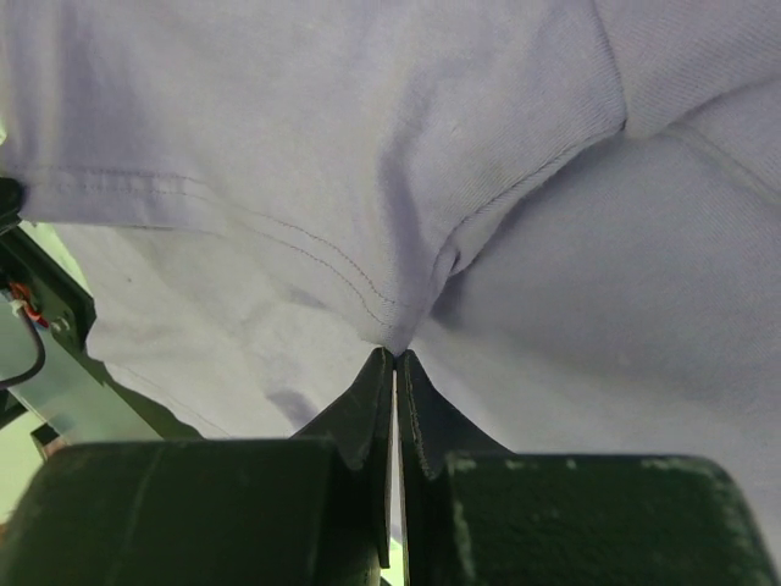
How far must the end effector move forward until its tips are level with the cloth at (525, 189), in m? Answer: 0.005
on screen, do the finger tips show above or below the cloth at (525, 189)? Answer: below
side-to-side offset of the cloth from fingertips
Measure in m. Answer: right: 0.029
